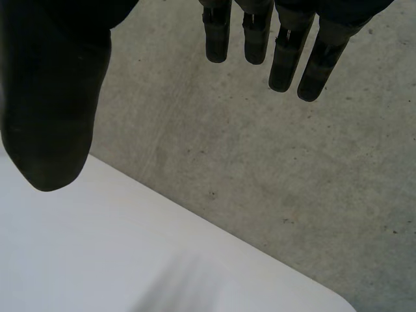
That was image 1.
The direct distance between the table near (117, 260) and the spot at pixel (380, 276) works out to 624 mm.
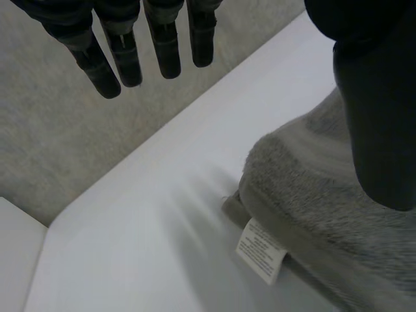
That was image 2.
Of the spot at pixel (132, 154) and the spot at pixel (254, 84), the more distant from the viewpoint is the spot at pixel (132, 154).
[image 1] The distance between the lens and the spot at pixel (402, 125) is 578 mm.
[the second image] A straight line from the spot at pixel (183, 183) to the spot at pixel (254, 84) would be 244 mm long.
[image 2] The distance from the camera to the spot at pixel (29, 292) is 380 mm.
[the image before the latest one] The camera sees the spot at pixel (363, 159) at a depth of 605 mm.
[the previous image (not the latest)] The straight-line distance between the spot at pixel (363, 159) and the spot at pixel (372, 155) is 21 mm.
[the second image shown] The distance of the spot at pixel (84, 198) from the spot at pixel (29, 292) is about 201 mm.
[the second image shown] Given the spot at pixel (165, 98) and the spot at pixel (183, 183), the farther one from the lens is the spot at pixel (165, 98).
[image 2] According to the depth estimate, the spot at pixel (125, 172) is 518 mm from the camera.
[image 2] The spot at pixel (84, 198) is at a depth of 544 mm.
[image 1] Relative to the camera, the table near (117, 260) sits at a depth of 425 mm.
